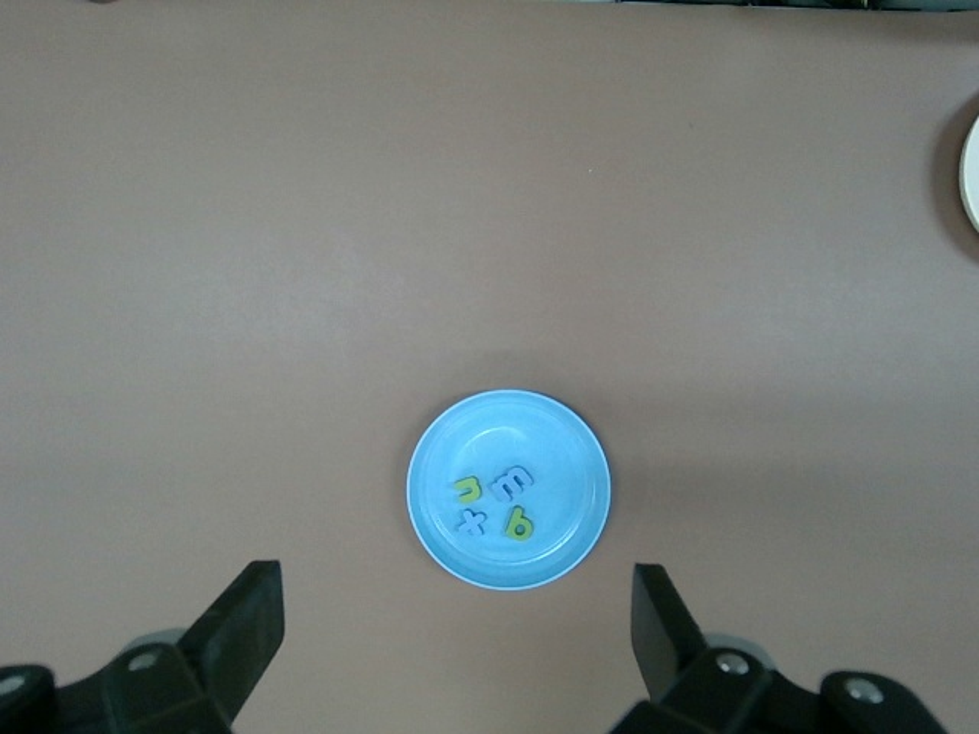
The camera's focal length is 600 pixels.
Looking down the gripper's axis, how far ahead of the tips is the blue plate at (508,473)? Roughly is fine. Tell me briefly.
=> About 430 millimetres, forward only.
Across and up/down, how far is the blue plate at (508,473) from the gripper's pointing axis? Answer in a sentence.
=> Move the gripper 24 millimetres right and 76 millimetres down.
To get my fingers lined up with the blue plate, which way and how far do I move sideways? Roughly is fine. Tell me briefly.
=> For the blue plate: 24 millimetres right.
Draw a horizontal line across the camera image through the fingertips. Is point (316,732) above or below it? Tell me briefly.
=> In the camera image, point (316,732) is below the fingertips.
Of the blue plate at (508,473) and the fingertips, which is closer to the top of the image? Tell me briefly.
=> The blue plate at (508,473) is nearer the top of the image than the fingertips.
